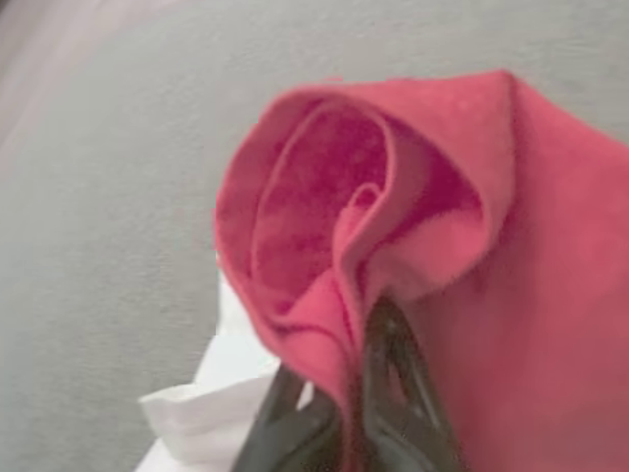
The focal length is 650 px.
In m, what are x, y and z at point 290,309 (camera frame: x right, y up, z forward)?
(-0.004, -0.012, 0.105)

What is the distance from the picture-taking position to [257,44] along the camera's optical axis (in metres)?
0.430

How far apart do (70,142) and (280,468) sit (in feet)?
1.604

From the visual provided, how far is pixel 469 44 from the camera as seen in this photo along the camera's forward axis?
310 mm

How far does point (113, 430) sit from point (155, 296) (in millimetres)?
70

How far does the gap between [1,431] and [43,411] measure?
0.037 m

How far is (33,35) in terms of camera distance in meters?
1.947

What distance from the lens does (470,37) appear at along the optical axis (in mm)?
313

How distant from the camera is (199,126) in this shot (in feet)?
1.347

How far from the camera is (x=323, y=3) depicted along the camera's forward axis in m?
0.416

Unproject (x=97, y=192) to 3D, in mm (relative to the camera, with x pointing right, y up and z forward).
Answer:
(-144, 28, 443)

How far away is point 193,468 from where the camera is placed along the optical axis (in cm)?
25.7

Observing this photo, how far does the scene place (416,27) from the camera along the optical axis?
34.4cm

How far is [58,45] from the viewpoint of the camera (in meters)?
1.791

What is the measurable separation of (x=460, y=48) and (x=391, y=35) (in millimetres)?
51

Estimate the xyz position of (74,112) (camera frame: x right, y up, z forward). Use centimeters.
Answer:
(-19.6, 10.1, 54.9)
